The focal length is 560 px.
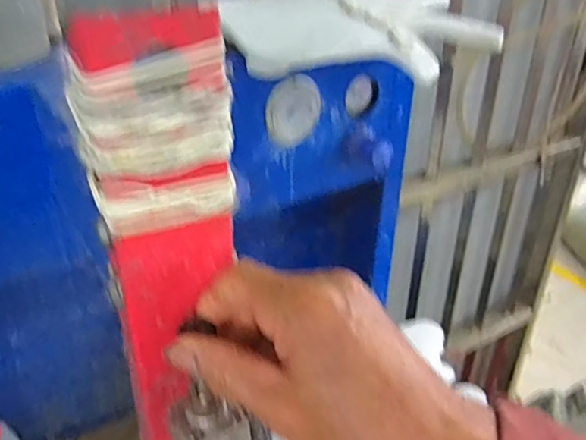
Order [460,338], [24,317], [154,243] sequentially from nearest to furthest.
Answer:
[154,243], [24,317], [460,338]

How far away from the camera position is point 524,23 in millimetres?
847

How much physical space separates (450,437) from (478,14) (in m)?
0.74

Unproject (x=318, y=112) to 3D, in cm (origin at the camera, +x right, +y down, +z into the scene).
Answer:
(2.3, -10.0, 52.3)

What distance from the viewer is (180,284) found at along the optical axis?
27.8 centimetres

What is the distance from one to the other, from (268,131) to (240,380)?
29.6cm

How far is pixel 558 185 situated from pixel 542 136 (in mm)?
162

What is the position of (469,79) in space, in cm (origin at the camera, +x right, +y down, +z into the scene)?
(26.9, -21.4, 85.3)

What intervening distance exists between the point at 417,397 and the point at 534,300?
1079 mm

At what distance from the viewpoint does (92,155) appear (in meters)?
0.23

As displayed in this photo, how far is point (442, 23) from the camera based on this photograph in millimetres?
509

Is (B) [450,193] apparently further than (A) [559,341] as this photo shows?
No

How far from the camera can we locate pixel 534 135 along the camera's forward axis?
0.94 m

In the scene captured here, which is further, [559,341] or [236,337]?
[559,341]

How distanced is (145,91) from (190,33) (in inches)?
1.20

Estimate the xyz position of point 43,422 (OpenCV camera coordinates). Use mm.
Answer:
(-285, 231, 634)

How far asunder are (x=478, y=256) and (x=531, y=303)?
0.21m

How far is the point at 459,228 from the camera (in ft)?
3.23

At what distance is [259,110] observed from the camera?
0.49 meters

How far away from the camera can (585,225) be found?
6.822 ft

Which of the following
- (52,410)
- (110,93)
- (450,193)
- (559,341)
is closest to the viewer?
(110,93)

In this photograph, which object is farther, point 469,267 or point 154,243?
point 469,267

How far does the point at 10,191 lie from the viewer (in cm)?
41.8
